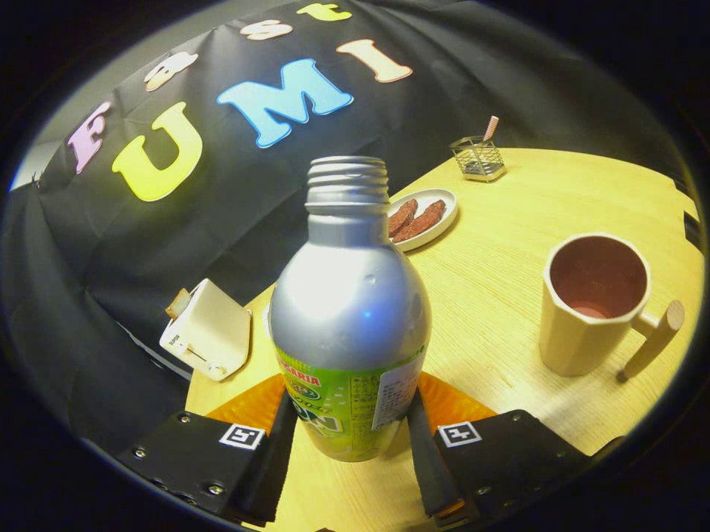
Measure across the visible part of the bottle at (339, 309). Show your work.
Real size ≈ 5.9 cm
Opposite edges: (270, 327), (425, 288)
Size in the image = sqrt((425 - 270)^2 + (327 - 288)^2) = 160 px
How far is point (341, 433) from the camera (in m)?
0.097
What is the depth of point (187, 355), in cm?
33.2
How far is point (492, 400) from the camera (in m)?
0.169
